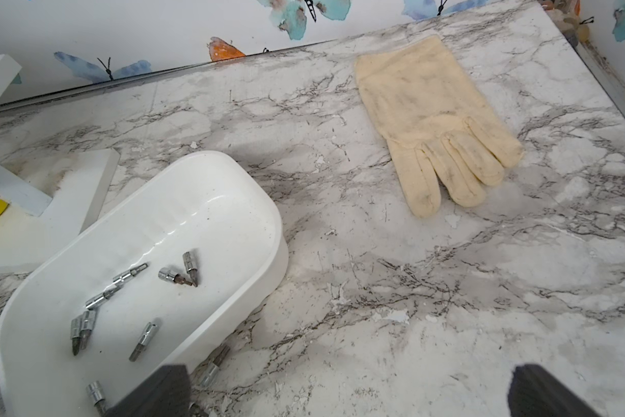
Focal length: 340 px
Should the end effector go left or right so it's aligned with the cream glove? right
The cream glove — how far ahead of the fingertips along the approach axis in cm? 33.1 cm
